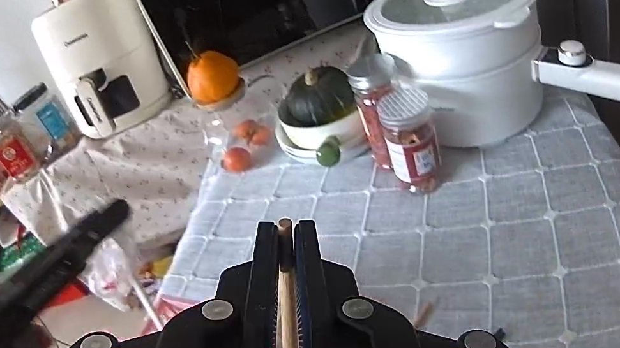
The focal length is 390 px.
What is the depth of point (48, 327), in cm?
90.4
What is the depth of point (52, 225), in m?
0.774
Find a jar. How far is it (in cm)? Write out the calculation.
Pixel: (404, 113)
Endpoints: (387, 146), (435, 133)
Size in pixels = sqrt((435 - 387)^2 + (146 - 133)^2) = 50 px
True size ≈ 5.5 cm
Depth = focal length * true size / size in pixels = 390 * 5.5 / 50 = 42.9 cm
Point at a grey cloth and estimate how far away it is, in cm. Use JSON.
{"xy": [535, 240], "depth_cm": 33.0}
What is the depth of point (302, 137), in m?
0.537
